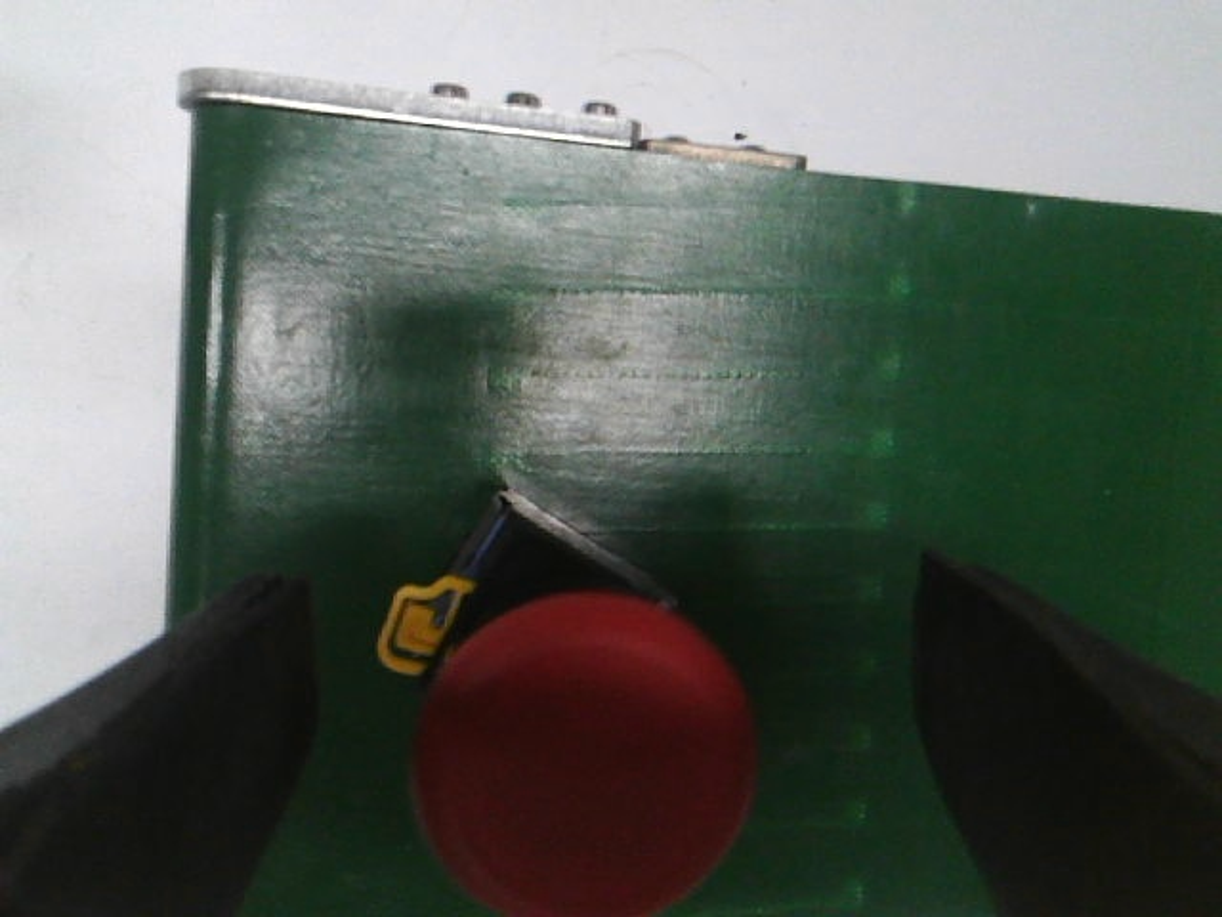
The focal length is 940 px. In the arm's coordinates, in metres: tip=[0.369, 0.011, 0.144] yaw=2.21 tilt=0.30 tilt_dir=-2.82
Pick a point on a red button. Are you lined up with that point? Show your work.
Red button: pixel (587, 747)
Going straight down, the gripper lands at: (601, 662)
Error right in the image: about -0.002 m
Error up in the image: about -0.011 m
Image right, in the arm's axes = (cos(yaw), sin(yaw)) = (cos(2.21), sin(2.21)) = (-0.597, 0.803)
Image up, in the arm's axes = (-sin(yaw), cos(yaw)) = (-0.803, -0.597)
Move = error right * image right + error up * image up = -0.002 * (-0.597, 0.803) + (-0.011) * (-0.803, -0.597) = (0.010, 0.005) m
Target = tip + move = (0.369, 0.011) + (0.010, 0.005) = (0.379, 0.016) m
Length of the move = sqrt(0.010^2 + 0.005^2) = 0.011 m
Lined up (within 0.02 m)? 0.011 < 0.02, so yes
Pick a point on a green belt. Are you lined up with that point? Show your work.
Green belt: pixel (667, 344)
Going straight down, the gripper lands at: (601, 662)
Error right in the image: about 0.016 m
Error up in the image: about 0.043 m
Image right, in the arm's axes = (cos(yaw), sin(yaw)) = (cos(2.21), sin(2.21)) = (-0.597, 0.803)
Image up, in the arm's axes = (-sin(yaw), cos(yaw)) = (-0.803, -0.597)
Move = error right * image right + error up * image up = 0.016 * (-0.597, 0.803) + 0.043 * (-0.803, -0.597) = (-0.044, -0.013) m
Target = tip + move = (0.369, 0.011) + (-0.044, -0.013) = (0.325, -0.002) m
Length of the move = sqrt((-0.044)^2 + (-0.013)^2) = 0.046 m
Lined up (within 0.02 m)? 0.046 >= 0.02, so no
